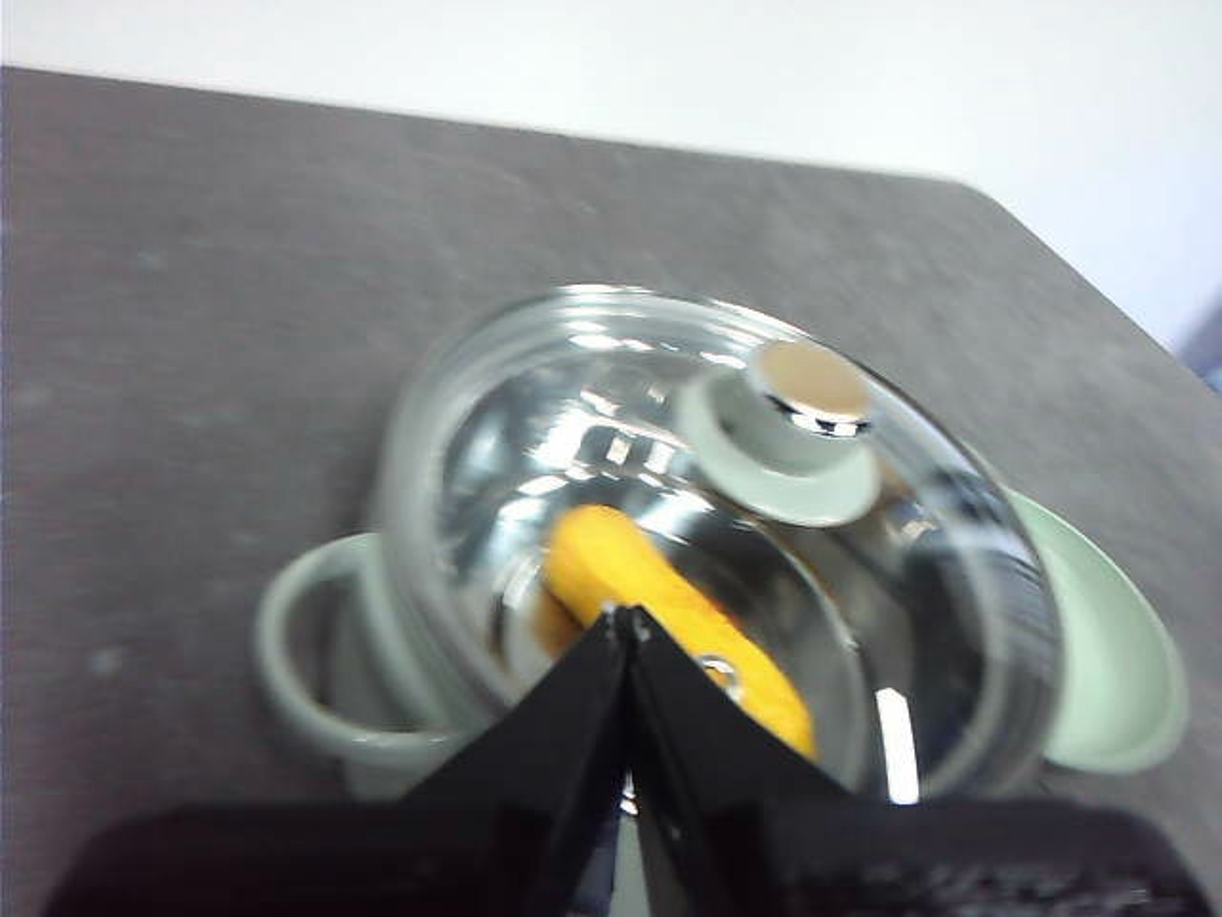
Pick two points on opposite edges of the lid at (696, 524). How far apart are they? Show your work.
Physical span ~ 24.1 cm
Endpoints: (387, 453), (1053, 608)
Span in the image = sqrt((1053 - 387)**2 + (608 - 453)**2) = 684 px
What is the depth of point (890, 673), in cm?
35.8
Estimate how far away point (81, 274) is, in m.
0.48
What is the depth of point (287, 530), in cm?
40.0
